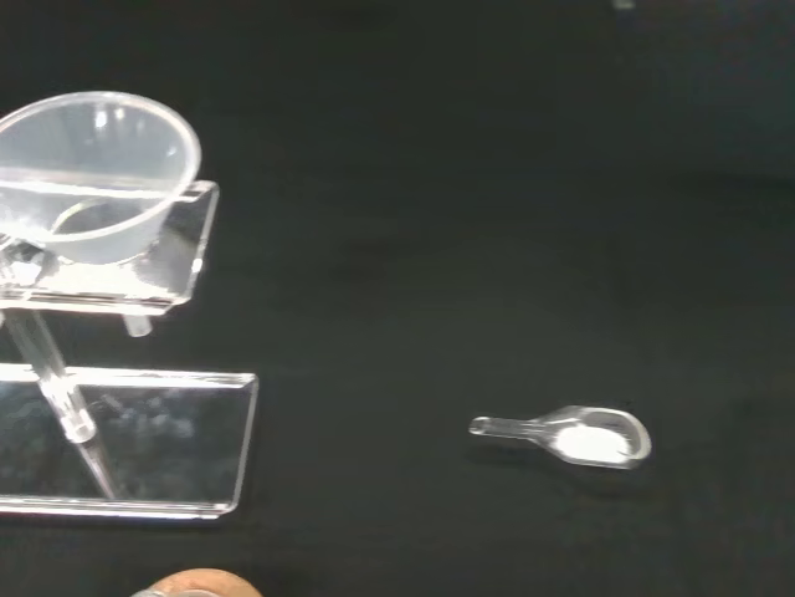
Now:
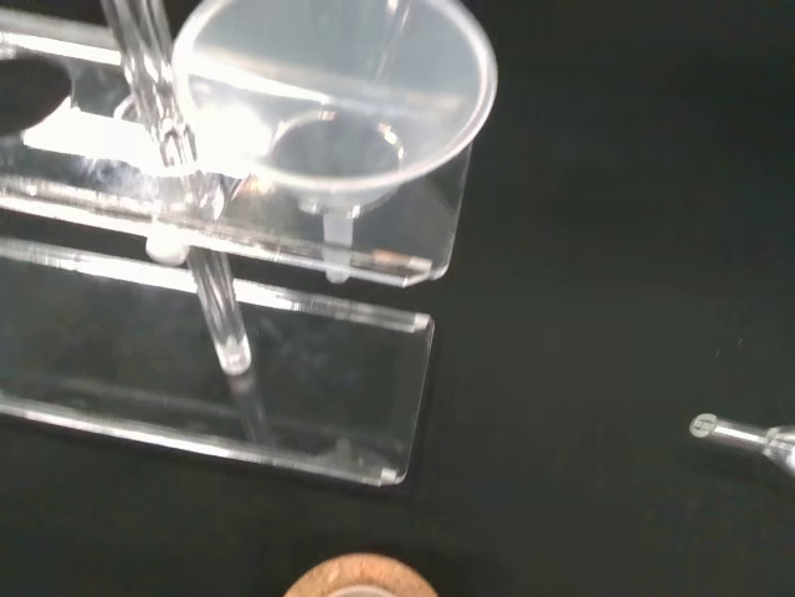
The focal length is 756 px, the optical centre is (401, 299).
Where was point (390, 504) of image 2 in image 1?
[225, 531]
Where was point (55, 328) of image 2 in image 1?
out of view
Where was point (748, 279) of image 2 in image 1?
[516, 308]
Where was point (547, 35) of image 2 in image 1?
[346, 141]
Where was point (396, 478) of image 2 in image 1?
[228, 508]
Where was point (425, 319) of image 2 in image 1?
[249, 376]
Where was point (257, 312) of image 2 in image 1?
[97, 391]
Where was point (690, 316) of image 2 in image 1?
[471, 343]
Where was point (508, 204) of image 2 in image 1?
[319, 275]
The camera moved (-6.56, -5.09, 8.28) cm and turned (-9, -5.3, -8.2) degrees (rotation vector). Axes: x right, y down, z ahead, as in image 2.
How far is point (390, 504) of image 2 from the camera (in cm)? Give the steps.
Match in image 1: (225, 531)
Lens distortion: small
Corrected for the turn = (225, 531) rotated by (9, 5.3, 8.2) degrees = (280, 382)
Parallax in y = 382 − 504 = -122 px
Pixels from centre = 382 − 299 = 83 px
Depth = (focal length × move down − pixels from centre × move ahead) ÷ parallax = (756 × (-5.09) − 83 × 8.28) ÷ (-122) = (-3848.04 − 687.24) ÷ (-122) = -4535.28 ÷ (-122) = 37.2 cm
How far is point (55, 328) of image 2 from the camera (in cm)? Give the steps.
Match in image 1: out of view, so can't triangulate
Estimated depth ≈ 40.7 cm
